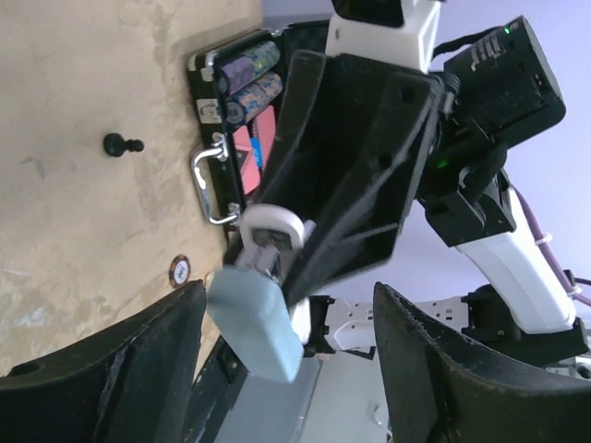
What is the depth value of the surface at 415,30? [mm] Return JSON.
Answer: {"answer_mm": 193}
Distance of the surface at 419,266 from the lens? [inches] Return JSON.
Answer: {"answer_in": 34.2}
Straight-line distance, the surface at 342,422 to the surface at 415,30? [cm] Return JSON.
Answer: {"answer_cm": 271.9}
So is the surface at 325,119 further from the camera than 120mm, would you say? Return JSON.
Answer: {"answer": true}
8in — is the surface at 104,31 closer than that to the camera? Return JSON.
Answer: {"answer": false}
